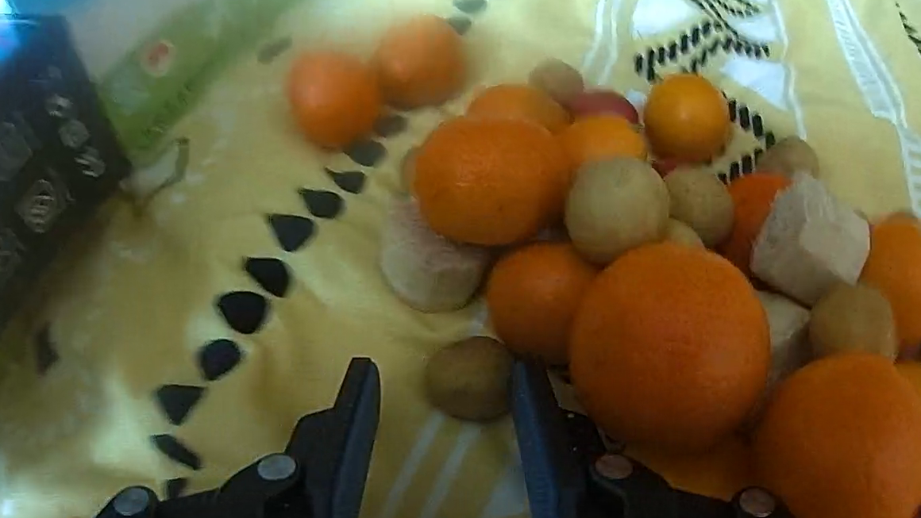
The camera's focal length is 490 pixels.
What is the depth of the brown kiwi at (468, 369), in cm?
12.4
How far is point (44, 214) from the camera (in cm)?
12.8
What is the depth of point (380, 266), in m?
0.149
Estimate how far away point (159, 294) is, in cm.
14.7
